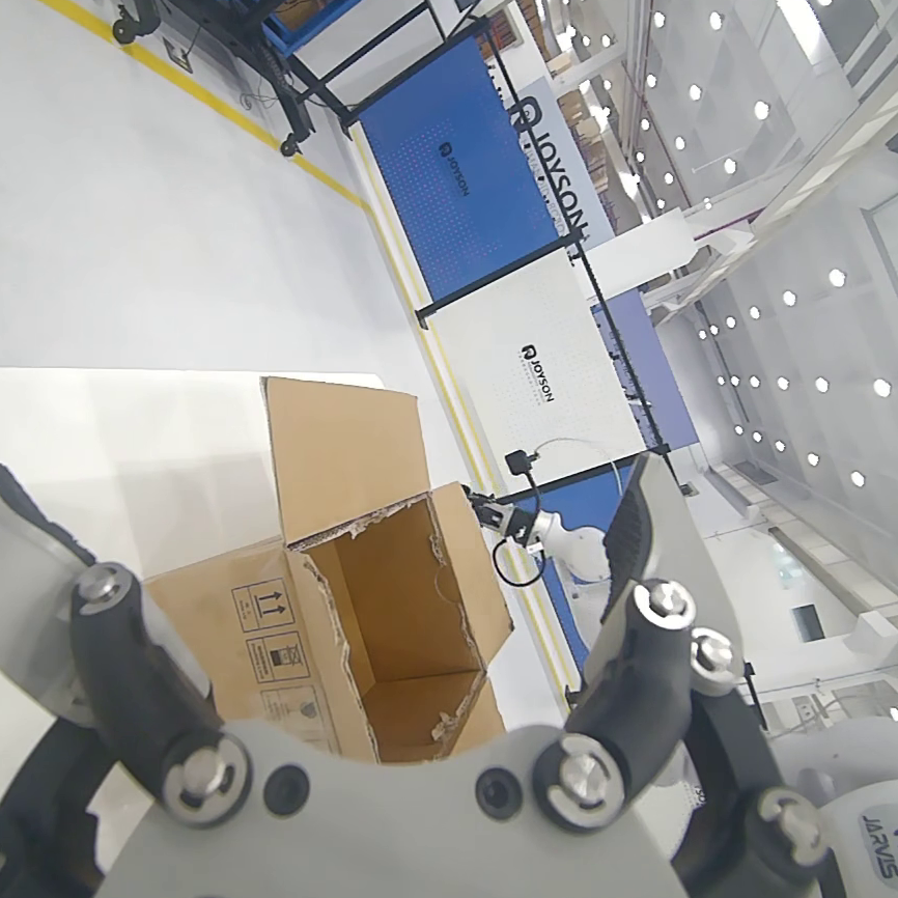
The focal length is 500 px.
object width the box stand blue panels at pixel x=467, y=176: 0.9 meters
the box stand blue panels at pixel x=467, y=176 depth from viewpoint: 3.2 meters
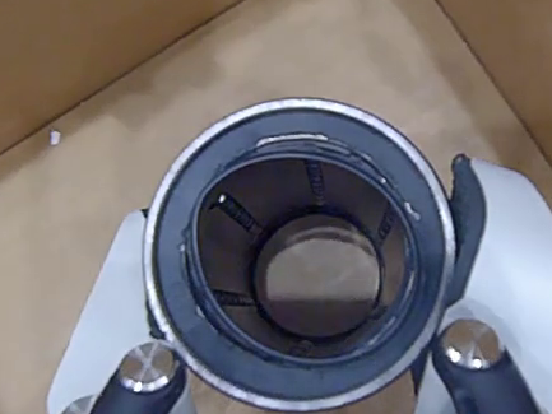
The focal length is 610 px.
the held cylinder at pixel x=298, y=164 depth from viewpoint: 0.1 meters
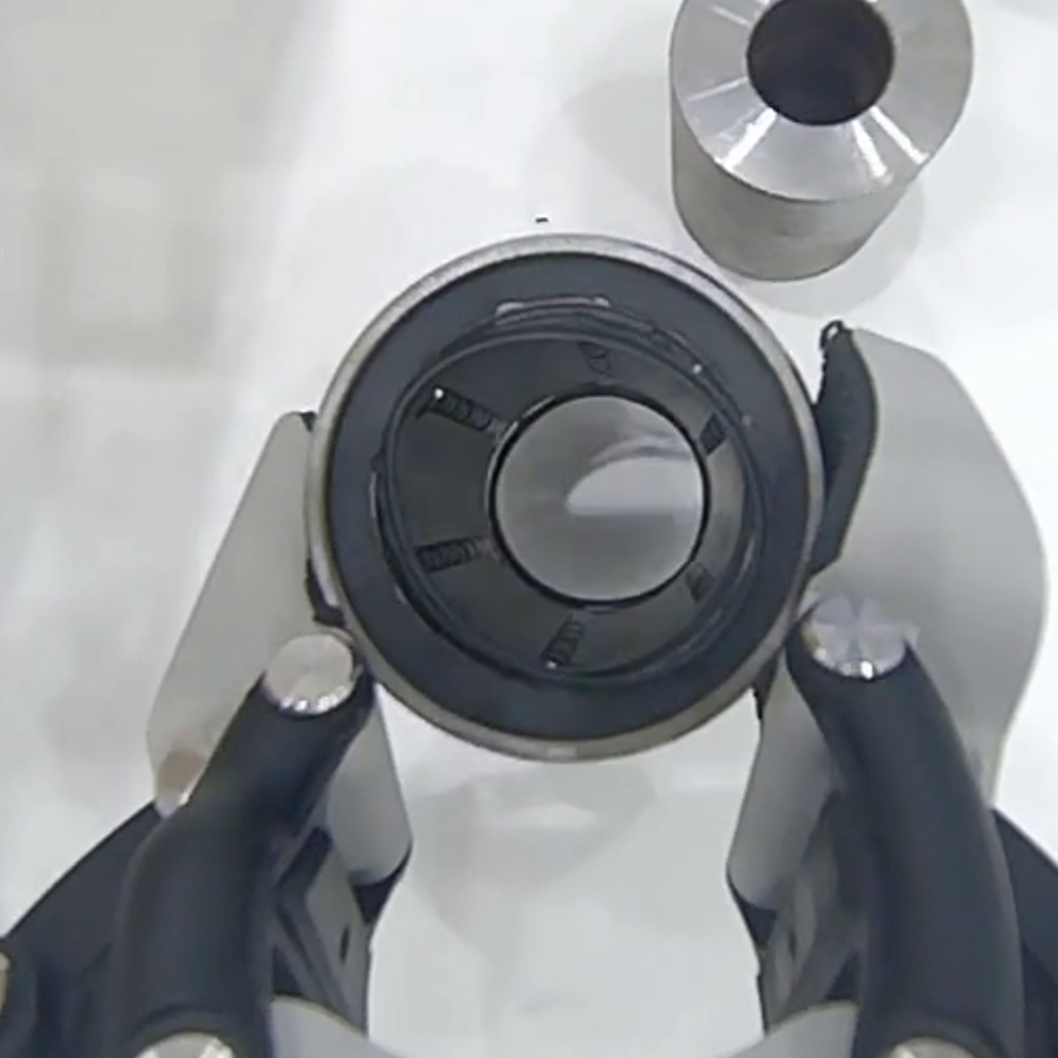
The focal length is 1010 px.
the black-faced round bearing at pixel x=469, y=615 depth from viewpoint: 0.1 meters
